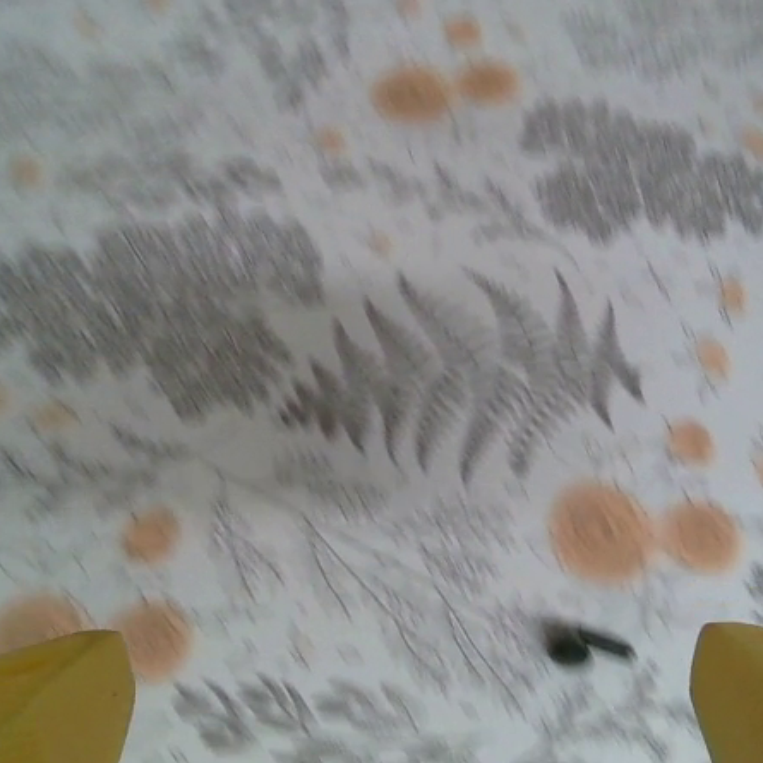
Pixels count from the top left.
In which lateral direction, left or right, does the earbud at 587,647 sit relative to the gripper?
right
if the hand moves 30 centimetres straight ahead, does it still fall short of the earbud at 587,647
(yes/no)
no
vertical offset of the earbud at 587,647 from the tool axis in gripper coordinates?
11.3 centimetres down
